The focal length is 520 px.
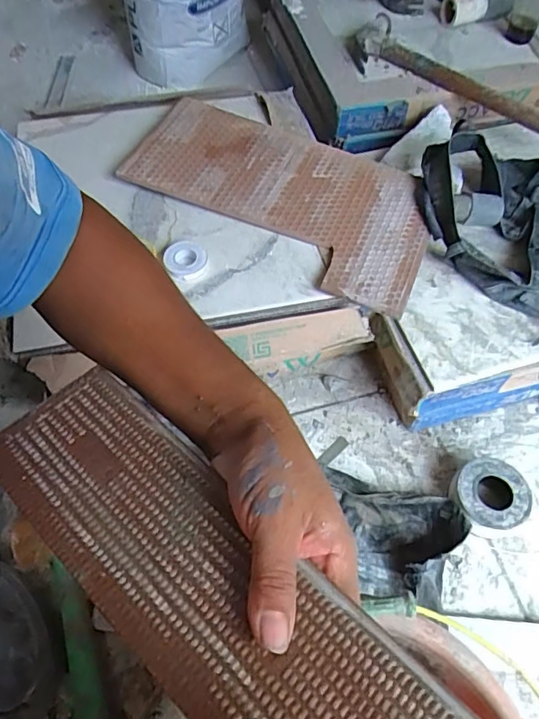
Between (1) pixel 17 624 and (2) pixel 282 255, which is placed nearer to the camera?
(1) pixel 17 624

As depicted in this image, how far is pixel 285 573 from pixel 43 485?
0.147 meters

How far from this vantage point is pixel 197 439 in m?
0.325

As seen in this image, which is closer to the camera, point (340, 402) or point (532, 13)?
point (340, 402)

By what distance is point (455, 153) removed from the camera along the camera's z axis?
72.0cm

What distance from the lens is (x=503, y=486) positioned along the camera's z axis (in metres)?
0.616

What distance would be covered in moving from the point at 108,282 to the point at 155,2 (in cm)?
94.7

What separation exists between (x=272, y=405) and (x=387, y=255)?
0.395 m

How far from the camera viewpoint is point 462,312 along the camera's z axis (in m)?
0.642

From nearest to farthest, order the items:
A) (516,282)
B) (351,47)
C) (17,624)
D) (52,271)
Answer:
1. (52,271)
2. (17,624)
3. (516,282)
4. (351,47)

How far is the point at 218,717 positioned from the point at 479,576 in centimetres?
46.1

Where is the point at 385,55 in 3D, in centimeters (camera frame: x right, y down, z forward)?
(18.8, -49.4, 85.1)

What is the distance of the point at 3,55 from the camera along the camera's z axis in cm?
119.9

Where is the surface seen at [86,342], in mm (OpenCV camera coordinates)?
(-127, -12, 364)

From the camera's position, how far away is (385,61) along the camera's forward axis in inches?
33.52

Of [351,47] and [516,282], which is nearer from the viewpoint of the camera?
[516,282]

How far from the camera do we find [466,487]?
2.008ft

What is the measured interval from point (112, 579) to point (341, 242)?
482mm

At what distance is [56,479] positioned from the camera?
0.298 m

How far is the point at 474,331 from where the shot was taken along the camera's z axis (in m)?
0.628

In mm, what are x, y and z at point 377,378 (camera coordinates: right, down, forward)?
(149, 26, 722)

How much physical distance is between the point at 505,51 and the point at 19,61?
1.009 meters

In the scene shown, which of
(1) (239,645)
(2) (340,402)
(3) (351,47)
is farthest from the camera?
(3) (351,47)
